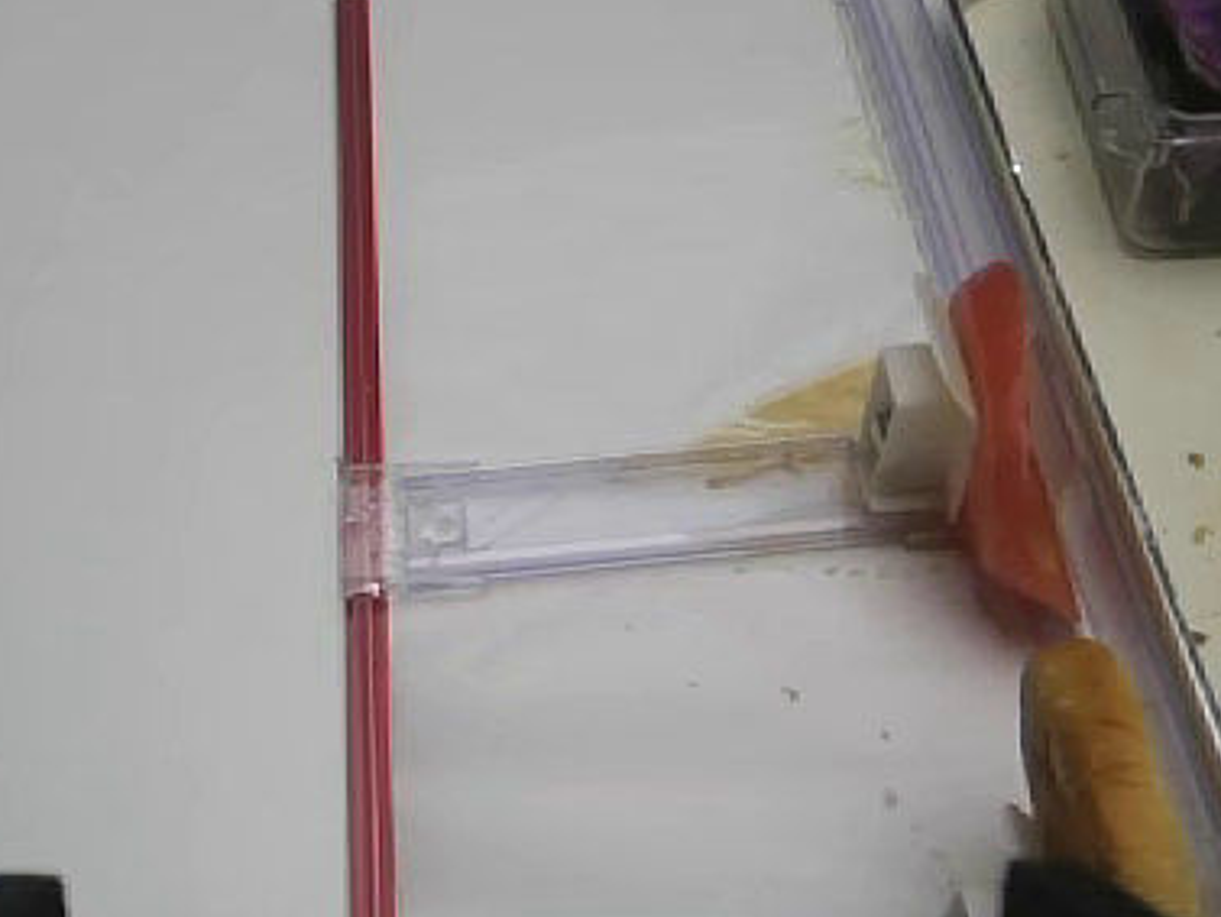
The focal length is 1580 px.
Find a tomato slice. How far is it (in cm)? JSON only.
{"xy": [1008, 510], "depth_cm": 36.1}
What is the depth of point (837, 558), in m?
0.395
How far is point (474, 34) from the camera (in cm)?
51.7
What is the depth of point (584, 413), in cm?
42.6
